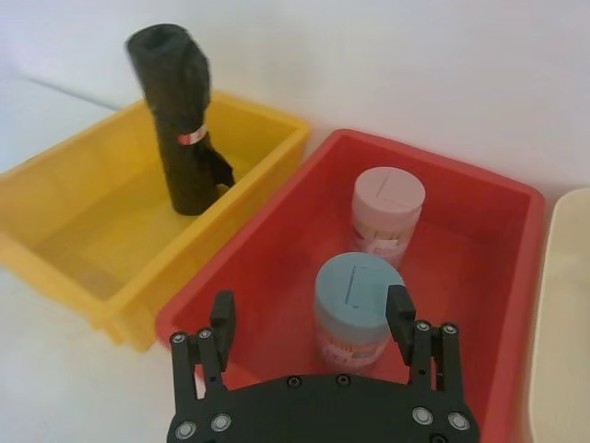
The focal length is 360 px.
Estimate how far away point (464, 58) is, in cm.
26.3
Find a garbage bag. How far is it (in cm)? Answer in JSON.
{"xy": [171, 66], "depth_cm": 23.9}
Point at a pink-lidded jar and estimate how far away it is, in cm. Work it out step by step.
Location: (388, 198)
Edge pixels: (353, 200), (414, 225)
Span in the image = √((414 - 353)² + (225 - 200)²) = 66 px
Actual span ≈ 4.6 cm
Distance = focal length · actual span / span in the image = 360 · 4.6 / 66 = 25.1 cm
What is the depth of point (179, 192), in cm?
32.5
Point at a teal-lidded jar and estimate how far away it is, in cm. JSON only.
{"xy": [353, 281], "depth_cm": 19.9}
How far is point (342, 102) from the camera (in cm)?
33.2
